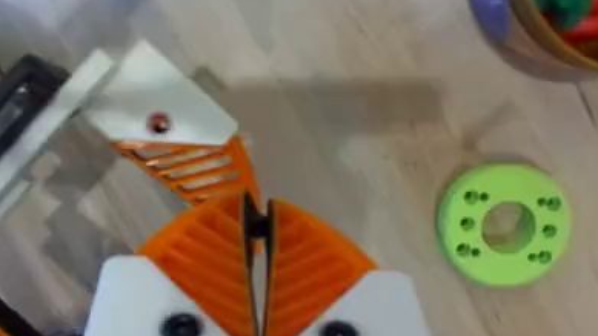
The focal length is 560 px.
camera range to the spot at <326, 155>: 40.9 cm
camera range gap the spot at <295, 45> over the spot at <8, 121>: 19.4 cm
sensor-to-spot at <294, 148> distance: 40.6 cm
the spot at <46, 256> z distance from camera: 40.4 cm
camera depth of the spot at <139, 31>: 38.7 cm
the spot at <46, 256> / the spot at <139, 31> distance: 18.0 cm
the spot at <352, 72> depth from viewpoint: 40.2 cm
